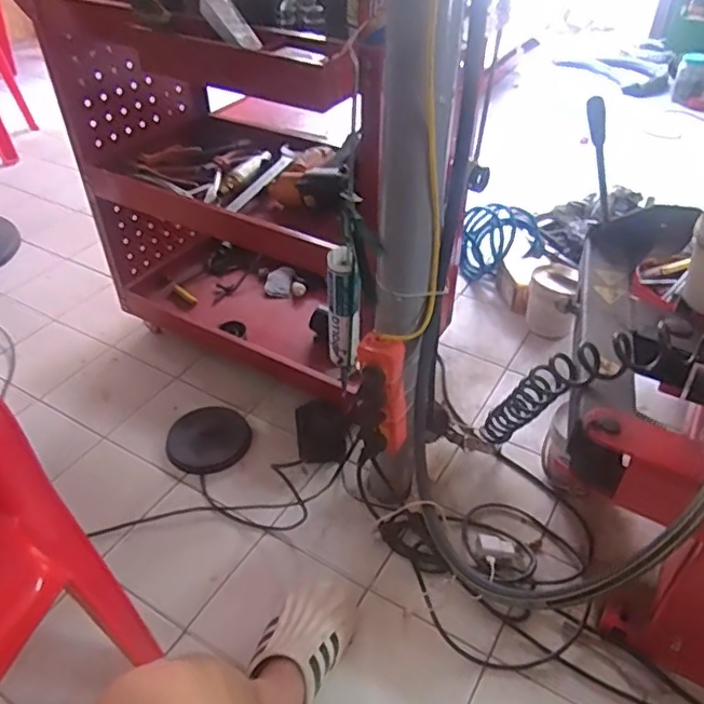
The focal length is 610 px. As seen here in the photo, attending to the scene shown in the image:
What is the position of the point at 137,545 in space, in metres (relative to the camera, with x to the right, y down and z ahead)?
(-0.369, 0.334, 1.056)

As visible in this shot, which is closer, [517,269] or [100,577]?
[100,577]

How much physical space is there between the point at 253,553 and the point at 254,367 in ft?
1.458

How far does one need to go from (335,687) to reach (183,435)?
57.3 cm

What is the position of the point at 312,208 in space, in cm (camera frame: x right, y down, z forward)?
(-7.9, -28.7, 123.0)

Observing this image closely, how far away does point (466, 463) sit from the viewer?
3.874 ft

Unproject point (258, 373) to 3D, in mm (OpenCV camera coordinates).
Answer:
(-206, 46, 1352)

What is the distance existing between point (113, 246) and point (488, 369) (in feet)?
3.034

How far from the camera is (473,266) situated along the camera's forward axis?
1.743 m

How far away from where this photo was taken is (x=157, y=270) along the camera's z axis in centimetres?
155.0

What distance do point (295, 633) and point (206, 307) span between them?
2.992ft

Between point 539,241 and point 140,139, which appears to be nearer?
point 140,139

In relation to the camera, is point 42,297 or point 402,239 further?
point 42,297

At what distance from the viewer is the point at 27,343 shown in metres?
1.563

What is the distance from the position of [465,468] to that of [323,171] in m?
0.635

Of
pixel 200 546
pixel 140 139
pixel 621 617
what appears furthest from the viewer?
pixel 140 139

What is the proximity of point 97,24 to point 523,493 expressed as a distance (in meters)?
1.245

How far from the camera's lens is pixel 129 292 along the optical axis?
1544 millimetres

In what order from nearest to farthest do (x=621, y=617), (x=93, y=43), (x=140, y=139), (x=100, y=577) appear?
(x=100, y=577)
(x=621, y=617)
(x=93, y=43)
(x=140, y=139)

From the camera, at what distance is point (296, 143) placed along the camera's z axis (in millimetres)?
1399

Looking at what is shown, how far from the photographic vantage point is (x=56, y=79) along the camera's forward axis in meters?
1.209

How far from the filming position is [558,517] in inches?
42.88

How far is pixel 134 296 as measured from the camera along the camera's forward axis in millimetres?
1555
